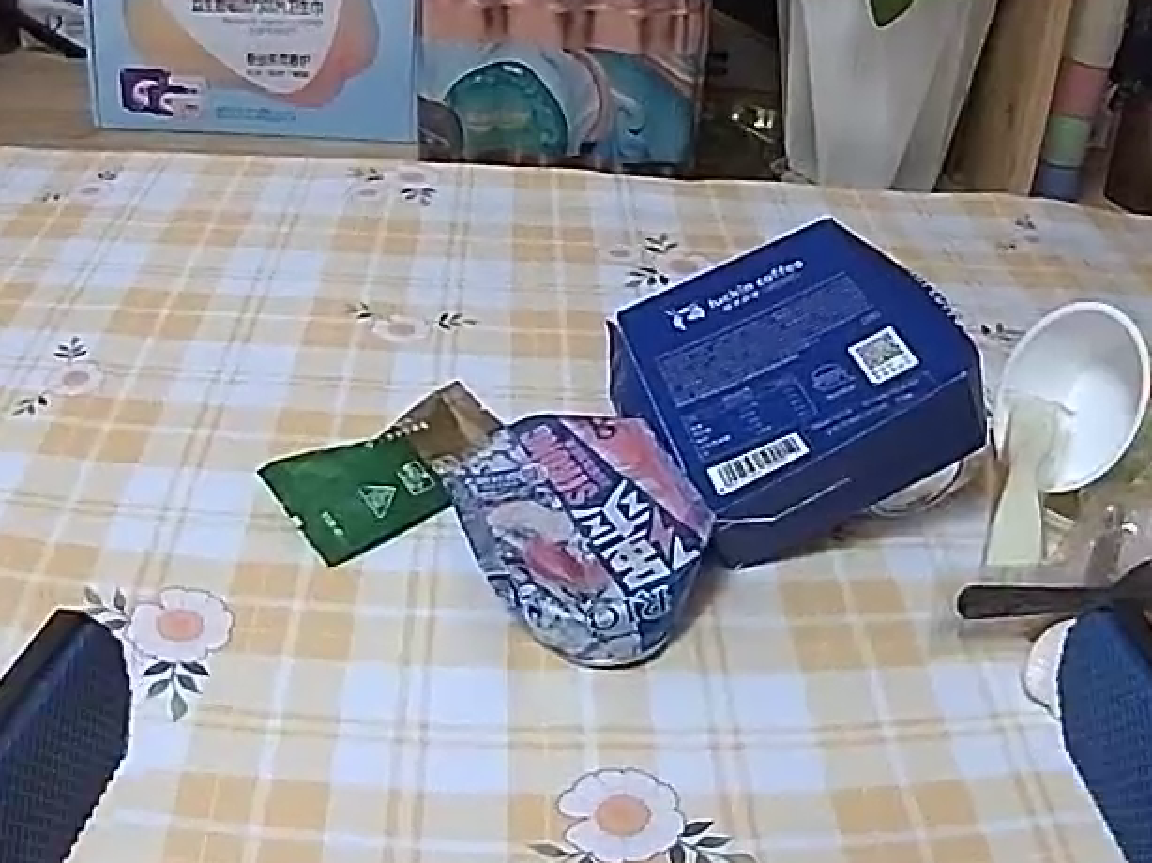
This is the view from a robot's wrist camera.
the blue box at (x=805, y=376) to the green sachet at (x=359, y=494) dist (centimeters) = 18.8
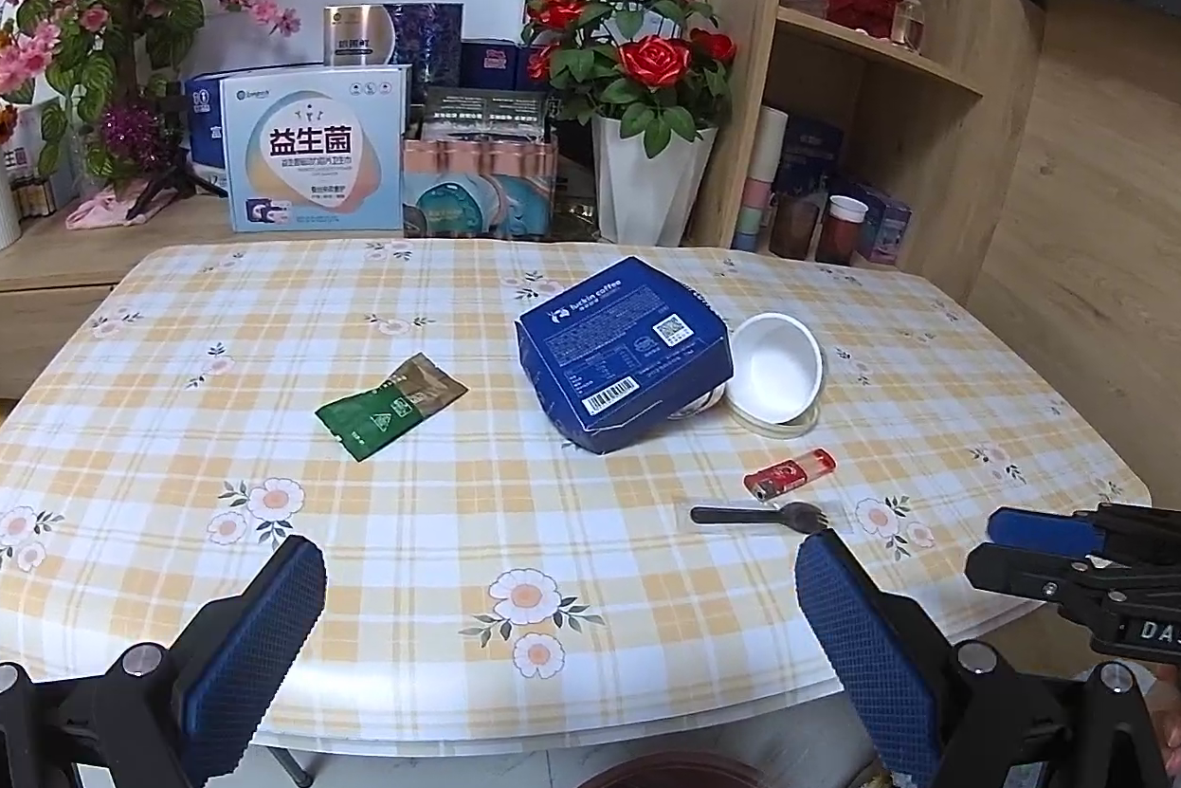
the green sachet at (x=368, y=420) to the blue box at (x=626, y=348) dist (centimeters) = 19.5
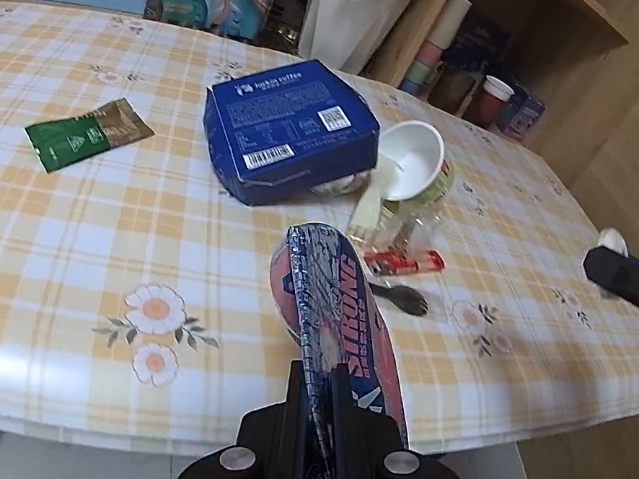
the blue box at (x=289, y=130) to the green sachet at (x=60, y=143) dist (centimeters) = 19.5
